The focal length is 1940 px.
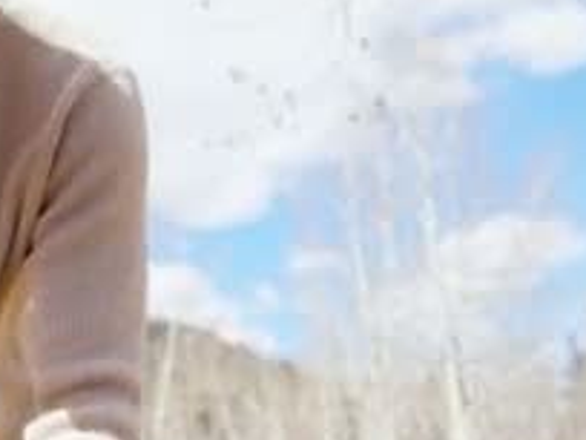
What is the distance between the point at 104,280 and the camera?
167cm

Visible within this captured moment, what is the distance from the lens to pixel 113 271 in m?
1.68

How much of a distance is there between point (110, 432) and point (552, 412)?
42149 mm

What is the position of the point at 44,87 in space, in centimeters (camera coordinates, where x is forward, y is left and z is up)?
(180, 23, 12)

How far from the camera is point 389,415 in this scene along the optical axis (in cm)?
3334

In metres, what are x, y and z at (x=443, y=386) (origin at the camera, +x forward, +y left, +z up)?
(27.87, -2.14, -2.37)

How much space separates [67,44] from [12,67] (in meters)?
0.07

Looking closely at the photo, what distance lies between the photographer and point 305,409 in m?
44.1

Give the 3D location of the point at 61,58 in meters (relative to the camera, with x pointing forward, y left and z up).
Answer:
(1.83, 0.22, 0.15)

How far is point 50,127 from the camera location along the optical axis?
5.82ft

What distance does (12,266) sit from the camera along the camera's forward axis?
180cm

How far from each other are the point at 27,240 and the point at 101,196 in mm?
101

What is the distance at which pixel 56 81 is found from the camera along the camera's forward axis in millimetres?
1800

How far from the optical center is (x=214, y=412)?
50060 millimetres

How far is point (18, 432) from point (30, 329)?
0.83ft

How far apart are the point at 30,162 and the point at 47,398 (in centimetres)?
26

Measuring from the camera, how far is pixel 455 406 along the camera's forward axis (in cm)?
2630
